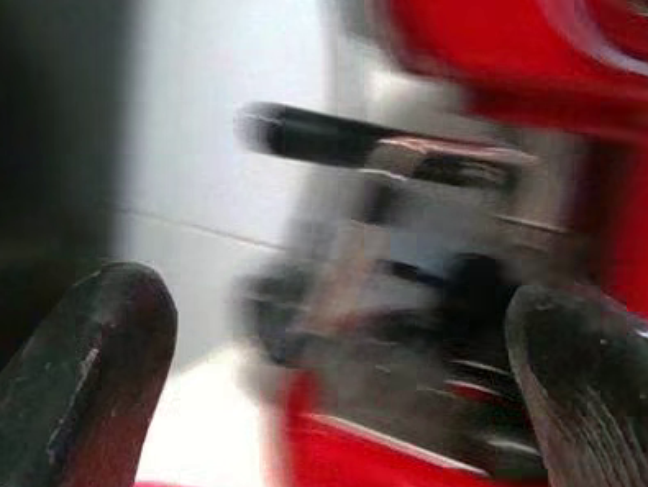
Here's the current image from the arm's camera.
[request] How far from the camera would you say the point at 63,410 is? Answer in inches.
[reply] 2.4 inches
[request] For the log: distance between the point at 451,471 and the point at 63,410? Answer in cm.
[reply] 23.1 centimeters
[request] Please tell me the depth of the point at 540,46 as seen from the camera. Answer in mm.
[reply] 217 millimeters
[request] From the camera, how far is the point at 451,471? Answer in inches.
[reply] 10.5 inches
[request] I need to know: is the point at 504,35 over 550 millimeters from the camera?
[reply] No
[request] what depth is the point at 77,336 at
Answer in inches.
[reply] 2.8 inches
